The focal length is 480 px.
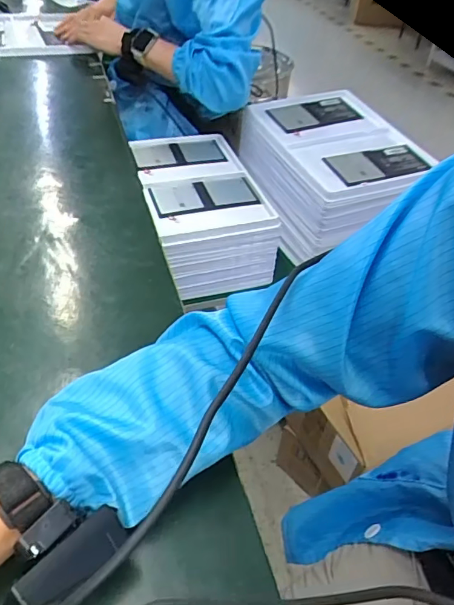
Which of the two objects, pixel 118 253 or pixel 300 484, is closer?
pixel 118 253

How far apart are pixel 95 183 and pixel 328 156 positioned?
42.0 cm

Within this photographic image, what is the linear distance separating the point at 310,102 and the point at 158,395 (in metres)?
0.80

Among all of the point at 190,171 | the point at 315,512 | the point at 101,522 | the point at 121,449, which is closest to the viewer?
the point at 101,522

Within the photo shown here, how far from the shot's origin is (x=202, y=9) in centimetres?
85.2

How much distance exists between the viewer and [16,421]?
0.39 m

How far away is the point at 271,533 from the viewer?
1037 mm

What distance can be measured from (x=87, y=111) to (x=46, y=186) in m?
0.24

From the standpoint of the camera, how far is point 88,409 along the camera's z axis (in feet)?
1.09

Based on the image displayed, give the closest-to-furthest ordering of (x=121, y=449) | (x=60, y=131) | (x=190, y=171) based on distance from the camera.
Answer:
(x=121, y=449), (x=60, y=131), (x=190, y=171)

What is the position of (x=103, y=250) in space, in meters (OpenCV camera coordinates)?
(-0.140, -0.059, 0.547)

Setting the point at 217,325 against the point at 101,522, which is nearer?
the point at 101,522

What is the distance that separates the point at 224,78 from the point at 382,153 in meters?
0.32

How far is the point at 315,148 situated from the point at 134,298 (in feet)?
1.71

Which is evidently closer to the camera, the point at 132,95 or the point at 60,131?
the point at 60,131

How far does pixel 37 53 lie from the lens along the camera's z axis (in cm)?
100.3

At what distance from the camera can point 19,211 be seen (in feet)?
1.93

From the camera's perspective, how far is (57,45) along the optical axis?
3.360ft

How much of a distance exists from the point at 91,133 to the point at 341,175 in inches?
16.29

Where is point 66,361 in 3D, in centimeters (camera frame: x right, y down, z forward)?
(-14.3, 5.3, 42.8)

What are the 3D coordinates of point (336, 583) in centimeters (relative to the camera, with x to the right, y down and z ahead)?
(11.1, 28.5, 48.7)

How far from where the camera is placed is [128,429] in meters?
0.32

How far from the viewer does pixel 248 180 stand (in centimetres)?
85.8
